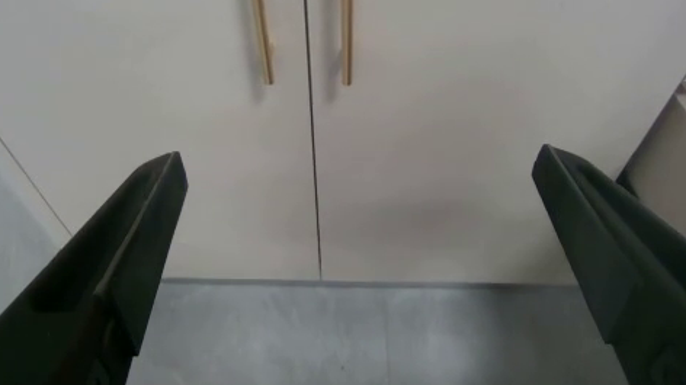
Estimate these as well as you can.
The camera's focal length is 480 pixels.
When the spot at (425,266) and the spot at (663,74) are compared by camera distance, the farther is the spot at (425,266).
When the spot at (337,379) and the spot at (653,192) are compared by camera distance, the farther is the spot at (337,379).
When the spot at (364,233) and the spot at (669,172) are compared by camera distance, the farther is the spot at (364,233).
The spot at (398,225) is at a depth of 69.5 centimeters.
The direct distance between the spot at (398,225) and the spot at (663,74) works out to 36.4 centimeters.
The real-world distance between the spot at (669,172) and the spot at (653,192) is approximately 4.3 centimeters.
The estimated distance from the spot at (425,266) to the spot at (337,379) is 24.0 centimeters.
